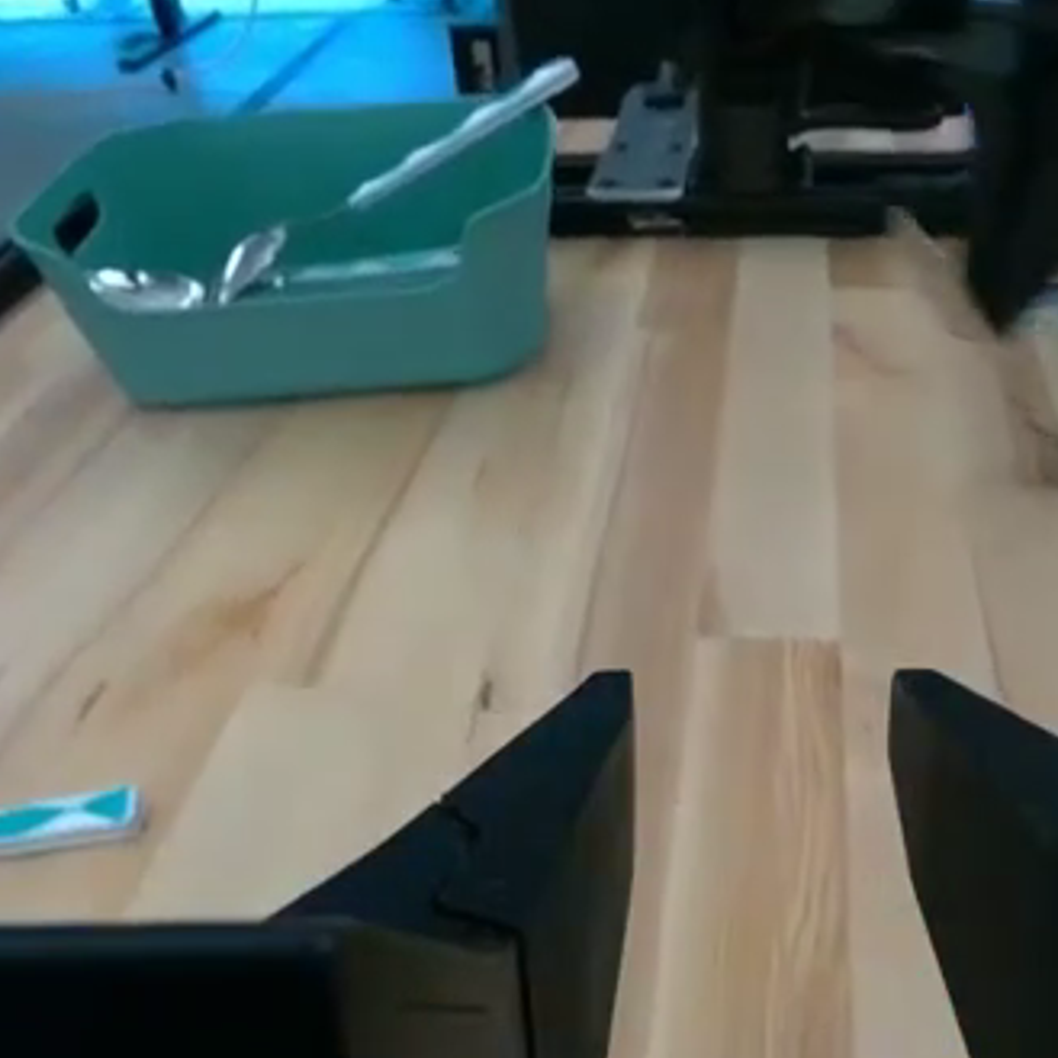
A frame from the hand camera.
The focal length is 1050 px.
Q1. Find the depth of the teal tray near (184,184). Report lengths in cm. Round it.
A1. 47

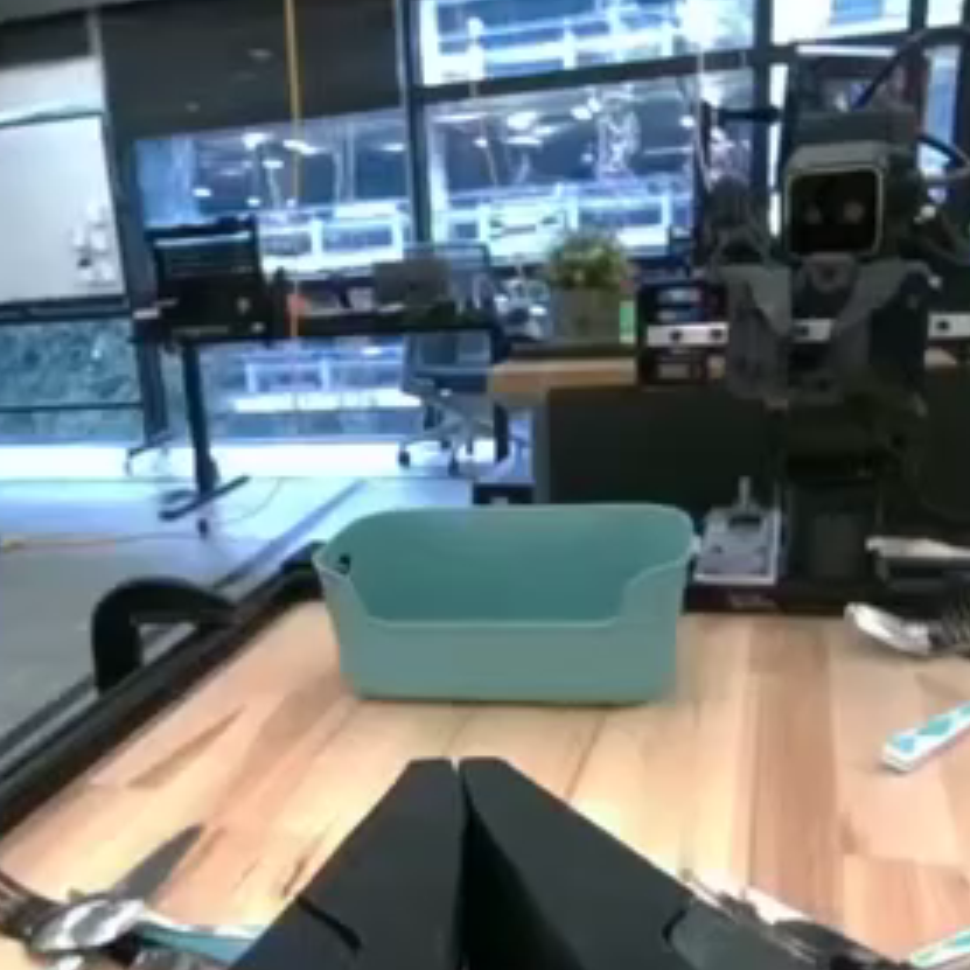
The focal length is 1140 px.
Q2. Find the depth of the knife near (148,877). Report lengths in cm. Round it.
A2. 47

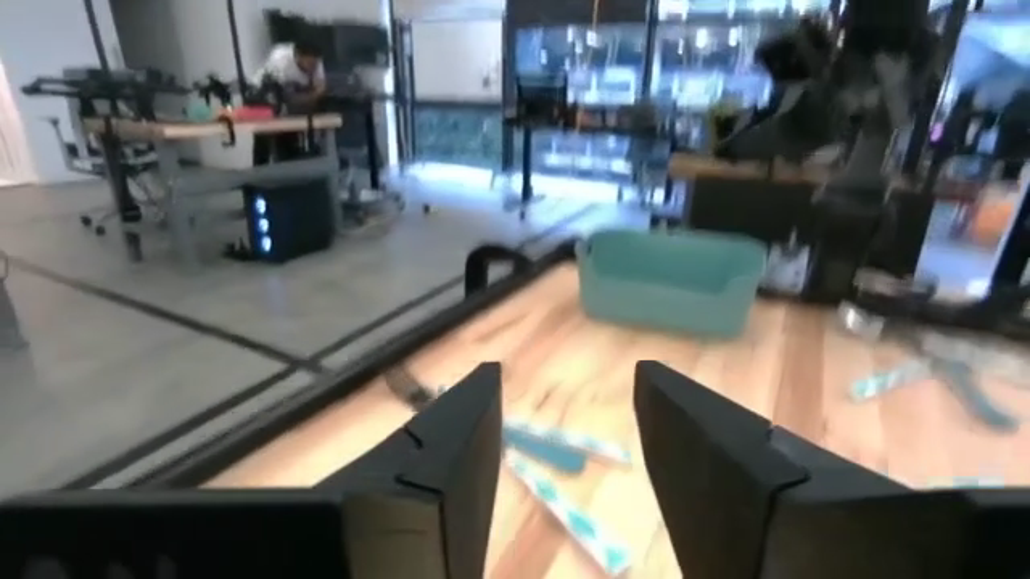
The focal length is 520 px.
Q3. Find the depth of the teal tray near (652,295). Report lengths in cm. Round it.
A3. 56

